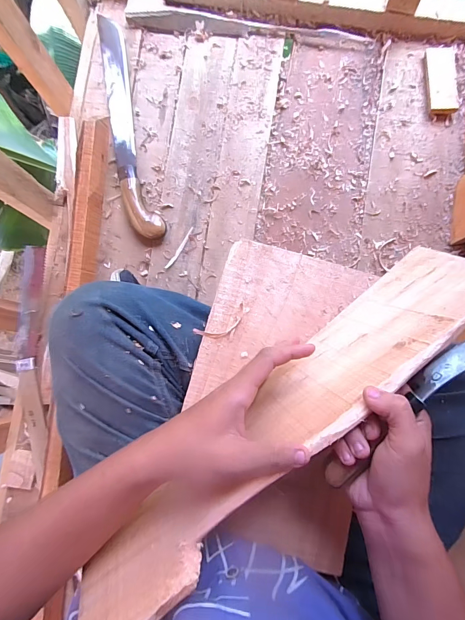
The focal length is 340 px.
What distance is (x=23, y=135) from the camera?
105.5cm

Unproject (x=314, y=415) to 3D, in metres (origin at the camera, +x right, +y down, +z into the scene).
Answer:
(0.069, 0.089, 0.282)

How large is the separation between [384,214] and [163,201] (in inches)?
15.38

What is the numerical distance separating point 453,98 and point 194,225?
496 mm

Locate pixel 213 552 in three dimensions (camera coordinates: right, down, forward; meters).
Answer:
(-0.018, 0.220, 0.302)

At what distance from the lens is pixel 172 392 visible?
381 mm

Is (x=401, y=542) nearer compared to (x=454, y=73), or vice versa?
(x=401, y=542)

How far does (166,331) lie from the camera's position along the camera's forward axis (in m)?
0.379

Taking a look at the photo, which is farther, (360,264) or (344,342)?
(360,264)

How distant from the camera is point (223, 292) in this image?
15.54 inches

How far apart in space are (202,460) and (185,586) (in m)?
0.080

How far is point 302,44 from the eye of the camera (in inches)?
24.98

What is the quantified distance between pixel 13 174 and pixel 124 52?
33.0 cm

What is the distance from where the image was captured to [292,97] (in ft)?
2.051

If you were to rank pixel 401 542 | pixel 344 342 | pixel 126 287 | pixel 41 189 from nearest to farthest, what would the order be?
pixel 401 542 → pixel 344 342 → pixel 126 287 → pixel 41 189

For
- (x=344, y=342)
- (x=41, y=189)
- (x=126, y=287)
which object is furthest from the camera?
(x=41, y=189)

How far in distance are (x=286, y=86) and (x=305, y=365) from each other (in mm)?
548

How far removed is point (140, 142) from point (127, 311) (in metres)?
0.409

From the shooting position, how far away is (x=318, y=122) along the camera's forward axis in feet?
2.033

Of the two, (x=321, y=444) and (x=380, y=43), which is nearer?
(x=321, y=444)

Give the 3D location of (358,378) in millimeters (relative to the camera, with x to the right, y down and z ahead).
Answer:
(108, 59, 287)

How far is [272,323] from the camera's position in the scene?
1.288 feet

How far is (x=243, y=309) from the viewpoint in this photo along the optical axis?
0.391m
